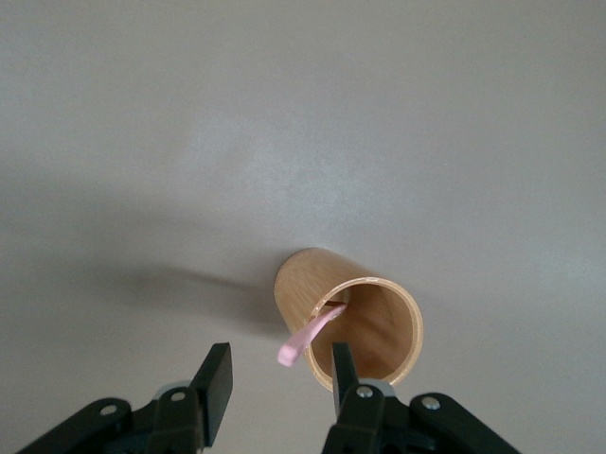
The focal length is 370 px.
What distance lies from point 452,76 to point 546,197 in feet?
0.549

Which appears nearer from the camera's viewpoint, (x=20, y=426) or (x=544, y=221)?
(x=20, y=426)

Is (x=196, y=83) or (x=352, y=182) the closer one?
(x=196, y=83)

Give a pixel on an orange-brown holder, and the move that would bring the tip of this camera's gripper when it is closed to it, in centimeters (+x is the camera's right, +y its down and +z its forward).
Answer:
[379,326], offset (6.7, 1.5, 11.4)

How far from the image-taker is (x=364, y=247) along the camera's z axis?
0.350 metres

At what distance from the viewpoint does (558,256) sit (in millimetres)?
400

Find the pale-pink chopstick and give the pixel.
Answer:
(310, 337)

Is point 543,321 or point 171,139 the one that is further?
point 543,321

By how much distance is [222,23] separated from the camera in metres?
0.301

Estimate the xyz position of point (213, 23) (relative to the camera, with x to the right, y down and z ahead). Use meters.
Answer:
(-0.076, -0.169, 0.300)

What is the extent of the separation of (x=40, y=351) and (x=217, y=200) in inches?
7.54

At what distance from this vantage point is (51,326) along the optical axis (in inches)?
11.79

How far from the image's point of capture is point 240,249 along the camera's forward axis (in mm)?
325

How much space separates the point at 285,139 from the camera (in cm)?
32.3

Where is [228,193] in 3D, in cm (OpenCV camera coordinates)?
(-6.6, -3.0, 31.8)

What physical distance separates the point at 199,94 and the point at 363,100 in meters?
0.144

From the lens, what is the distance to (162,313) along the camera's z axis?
0.317 meters

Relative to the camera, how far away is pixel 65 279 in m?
0.298

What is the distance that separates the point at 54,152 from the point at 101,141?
0.119 ft
